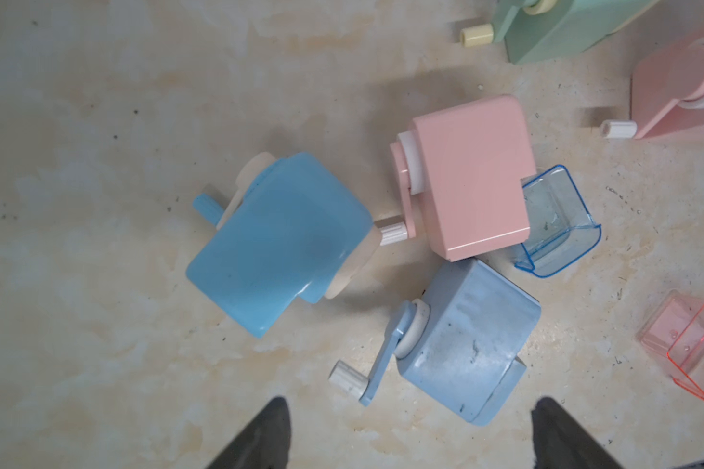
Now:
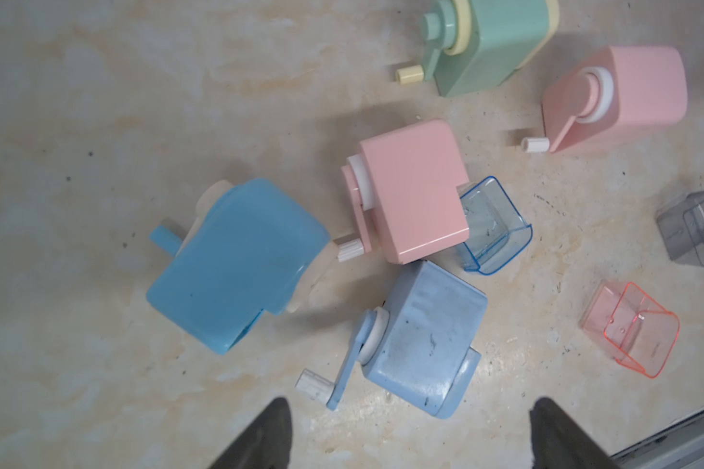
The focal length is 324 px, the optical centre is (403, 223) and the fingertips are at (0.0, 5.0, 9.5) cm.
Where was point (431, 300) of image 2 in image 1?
[478, 304]
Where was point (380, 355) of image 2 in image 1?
[418, 355]
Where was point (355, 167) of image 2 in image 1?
[405, 146]
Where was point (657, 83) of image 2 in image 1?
out of view
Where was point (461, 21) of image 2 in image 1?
out of view
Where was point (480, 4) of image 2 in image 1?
out of view
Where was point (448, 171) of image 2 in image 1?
[512, 161]
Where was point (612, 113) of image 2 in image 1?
out of view
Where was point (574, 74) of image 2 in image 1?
[687, 45]
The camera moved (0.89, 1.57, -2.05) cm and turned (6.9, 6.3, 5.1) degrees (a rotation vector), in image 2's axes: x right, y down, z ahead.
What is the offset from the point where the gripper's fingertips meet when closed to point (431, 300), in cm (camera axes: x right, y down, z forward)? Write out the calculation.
Match in image 1: (478, 304)
Lens distortion: small
With the camera's turn undone = (478, 304) rotated by (-6.9, -6.3, -5.1) degrees = (452, 339)
Disparity in y = 339 - 300 = 39 px
Pixels from centre = 339 - 223 = 116 px
Depth = (focal length * move down - pixels from centre * move ahead) / disparity = (324 * 1.57 - 116 * (-2.05)) / 39 = (508.68 - (-237.8)) / 39 = 746.48 / 39 = 19.1 cm
Right of the camera ~ 1.7 cm
Down from the camera ~ 4.2 cm
From the fingertips = (right, down, depth) - fingertips = (1.7, 4.2, 19.1) - (0.0, 5.0, 9.5) = (1.7, -0.8, 9.6) cm
Is that point where the fingertips would close? no
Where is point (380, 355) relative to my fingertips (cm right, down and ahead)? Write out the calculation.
Match in image 1: (418, 355)
Lens distortion: small
With the camera's turn undone = (418, 355) rotated by (-6.9, -6.3, -5.1) degrees = (396, 402)
Disparity in y = 402 - 355 = 47 px
Pixels from centre = 402 - 223 = 179 px
Depth = (focal length * move down - pixels from centre * move ahead) / disparity = (324 * 1.57 - 179 * (-2.05)) / 47 = (508.68 - (-366.95)) / 47 = 875.63 / 47 = 18.6 cm
Right of the camera ~ -1.3 cm
Down from the camera ~ 7.0 cm
From the fingertips = (right, down, depth) - fingertips = (-1.3, 7.0, 18.6) - (0.0, 5.0, 9.5) = (-1.3, 2.0, 9.1) cm
Is that point where the fingertips would close? no
